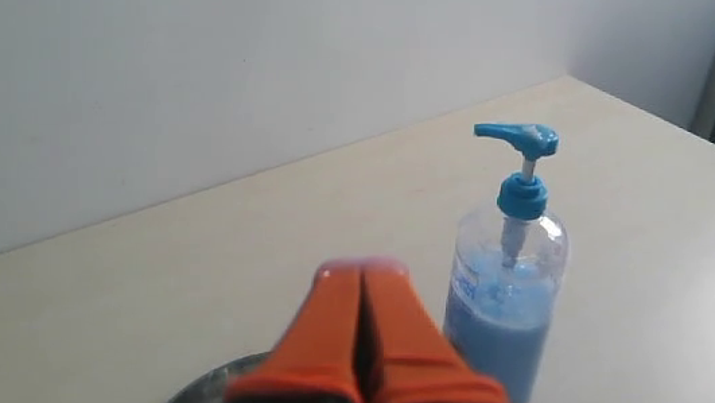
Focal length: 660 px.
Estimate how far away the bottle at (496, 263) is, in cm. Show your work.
True size ≈ 8.1 cm
Edge pixels: (453, 257), (561, 274)
Size in pixels = √((561 - 453)² + (274 - 257)²) = 109 px
Distance = focal length × true size / size in pixels = 660 × 8.1 / 109 = 49.0 cm
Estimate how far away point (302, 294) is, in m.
0.671
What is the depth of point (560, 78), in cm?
114.0
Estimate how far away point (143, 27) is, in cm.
67.5
